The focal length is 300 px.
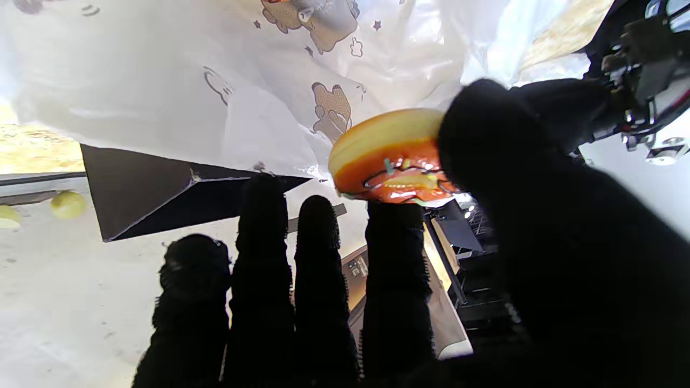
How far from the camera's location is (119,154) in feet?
0.694

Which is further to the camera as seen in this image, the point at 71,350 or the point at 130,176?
the point at 71,350

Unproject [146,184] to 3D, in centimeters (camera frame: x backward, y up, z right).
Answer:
(-19.8, 0.6, -12.5)

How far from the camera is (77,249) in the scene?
41.1 centimetres

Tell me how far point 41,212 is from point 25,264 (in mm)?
79

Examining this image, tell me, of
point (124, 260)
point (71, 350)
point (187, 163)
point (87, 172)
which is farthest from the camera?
point (124, 260)

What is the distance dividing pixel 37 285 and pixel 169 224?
23.1 centimetres

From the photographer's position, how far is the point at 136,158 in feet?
0.655

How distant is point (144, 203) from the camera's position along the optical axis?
0.204 metres

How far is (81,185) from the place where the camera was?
1.508 feet

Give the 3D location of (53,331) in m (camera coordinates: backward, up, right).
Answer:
(-0.350, -0.167, -0.338)

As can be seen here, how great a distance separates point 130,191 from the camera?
21.1cm

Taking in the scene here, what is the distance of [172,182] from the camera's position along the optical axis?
182 millimetres

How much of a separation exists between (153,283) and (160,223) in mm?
219

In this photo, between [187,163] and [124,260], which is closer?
[187,163]

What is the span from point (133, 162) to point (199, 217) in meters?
0.132

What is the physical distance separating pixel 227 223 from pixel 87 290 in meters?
0.250

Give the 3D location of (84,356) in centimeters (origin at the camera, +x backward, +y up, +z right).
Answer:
(-35.6, -20.1, -30.5)

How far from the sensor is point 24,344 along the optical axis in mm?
328

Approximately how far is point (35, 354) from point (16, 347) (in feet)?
0.065

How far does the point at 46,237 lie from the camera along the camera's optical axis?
1.298 feet

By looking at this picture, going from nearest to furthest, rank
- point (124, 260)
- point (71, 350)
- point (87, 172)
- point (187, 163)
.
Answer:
point (187, 163) < point (87, 172) < point (71, 350) < point (124, 260)
